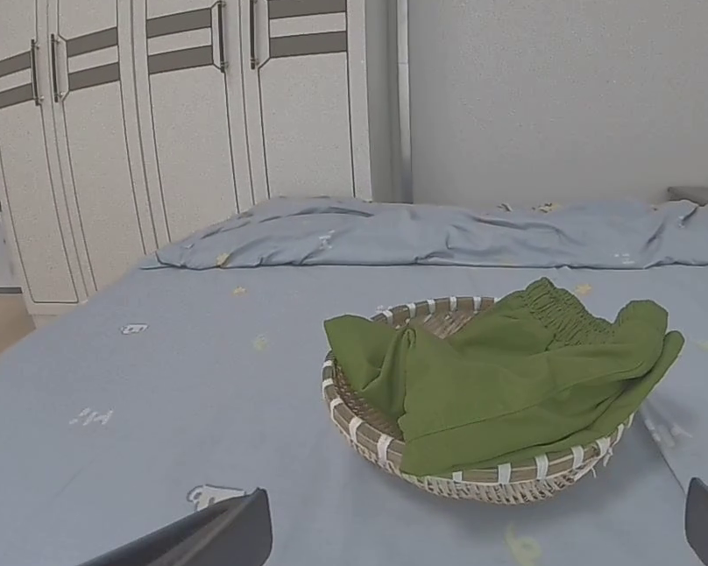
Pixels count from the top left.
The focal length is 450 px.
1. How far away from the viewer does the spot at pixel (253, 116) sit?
1.41m.
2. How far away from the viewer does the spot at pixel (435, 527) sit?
0.31m.
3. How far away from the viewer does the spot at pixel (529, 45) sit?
1.58m.
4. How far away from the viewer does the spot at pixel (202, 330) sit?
0.70m.
